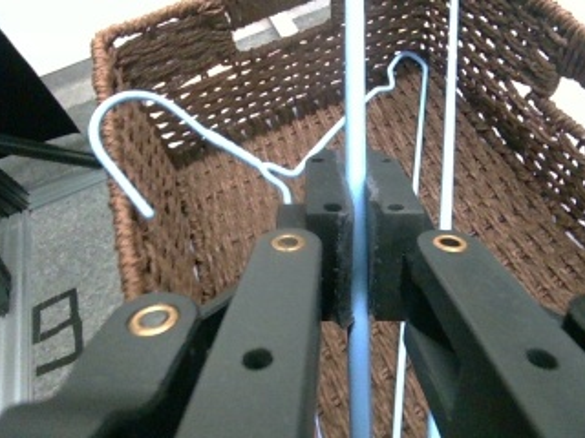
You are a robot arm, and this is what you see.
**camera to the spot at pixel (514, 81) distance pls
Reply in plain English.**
Close to 10.3 in.

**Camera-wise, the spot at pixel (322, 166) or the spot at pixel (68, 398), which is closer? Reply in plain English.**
The spot at pixel (68, 398) is nearer.

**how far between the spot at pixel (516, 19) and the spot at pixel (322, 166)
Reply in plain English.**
That's roughly 8.7 in.

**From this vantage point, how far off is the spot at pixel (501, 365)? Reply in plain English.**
The spot at pixel (501, 365) sits about 2.0 in away.

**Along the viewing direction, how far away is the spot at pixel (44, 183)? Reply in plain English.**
The spot at pixel (44, 183) sits about 48.5 in away.

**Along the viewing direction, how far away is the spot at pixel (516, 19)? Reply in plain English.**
I'd say 9.5 in.

